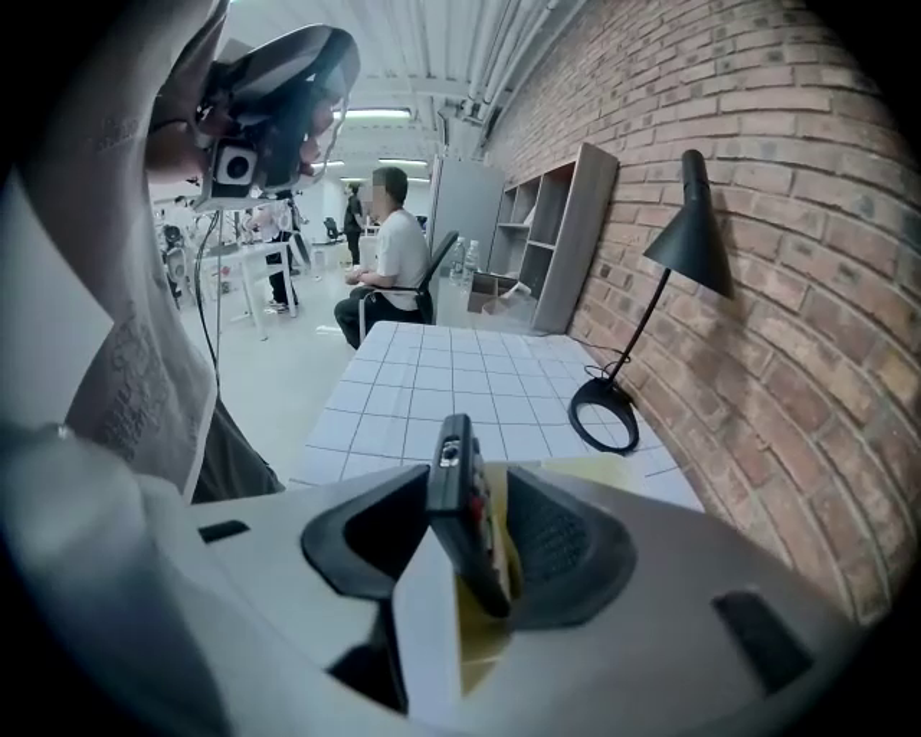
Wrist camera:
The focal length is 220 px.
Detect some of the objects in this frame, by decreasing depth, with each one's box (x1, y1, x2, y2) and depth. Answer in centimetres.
- black office chair: [358, 230, 459, 343], 129.7 cm
- clear plastic bottle: [449, 238, 466, 284], 99.2 cm
- clear plastic bottle: [463, 240, 479, 286], 88.6 cm
- grey wooden shelf: [488, 144, 617, 334], 75.9 cm
- white table: [291, 322, 702, 510], 32.5 cm

